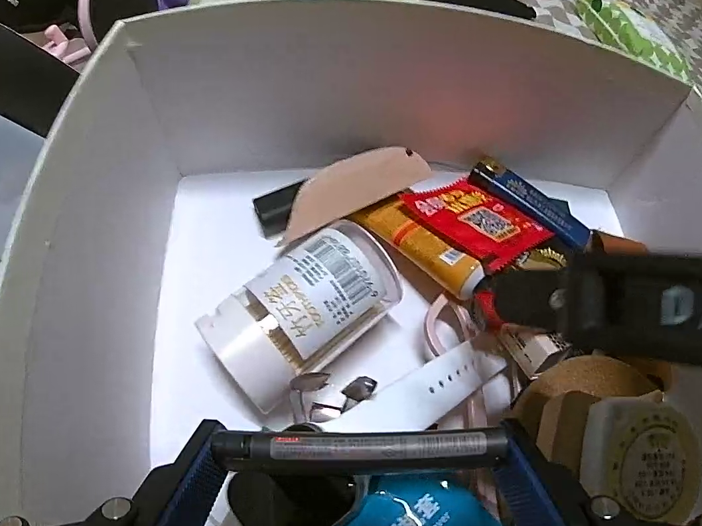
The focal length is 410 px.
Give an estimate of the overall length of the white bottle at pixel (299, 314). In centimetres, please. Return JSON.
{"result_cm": 7.8}
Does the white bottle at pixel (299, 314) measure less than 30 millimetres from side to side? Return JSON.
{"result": false}
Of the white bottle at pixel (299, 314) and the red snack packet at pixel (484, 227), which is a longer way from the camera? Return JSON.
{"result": "red snack packet"}
